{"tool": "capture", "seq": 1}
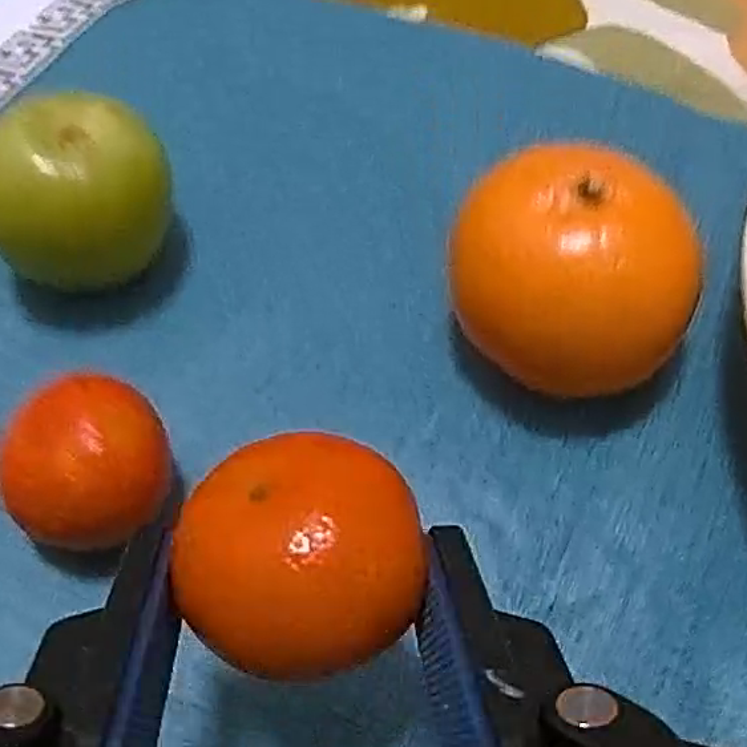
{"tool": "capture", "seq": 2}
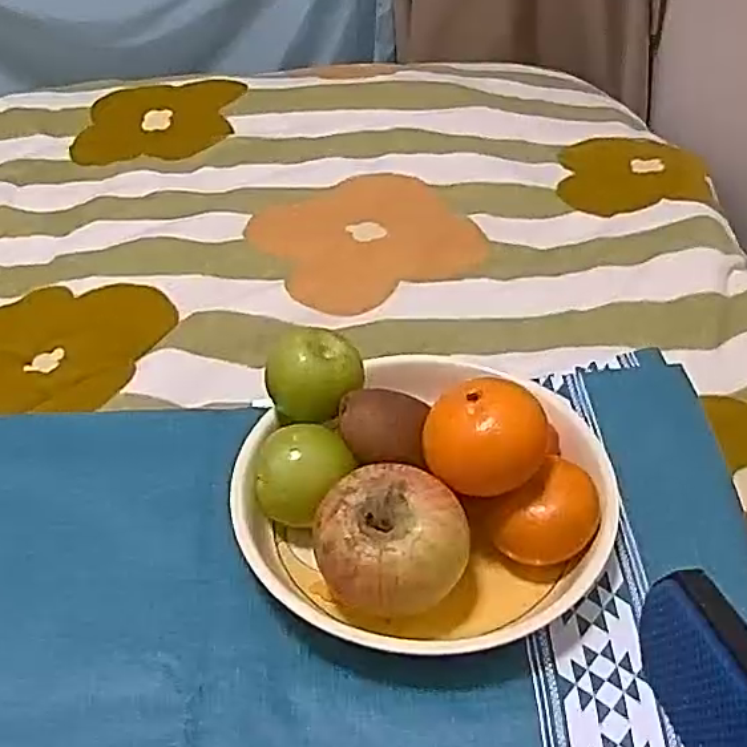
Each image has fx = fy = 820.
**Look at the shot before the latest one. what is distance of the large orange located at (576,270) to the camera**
Looks like 16.0cm.

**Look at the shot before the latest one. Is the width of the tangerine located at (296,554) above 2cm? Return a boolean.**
True

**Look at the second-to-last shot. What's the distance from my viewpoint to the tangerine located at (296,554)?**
The camera is 9.9cm from the tangerine located at (296,554).

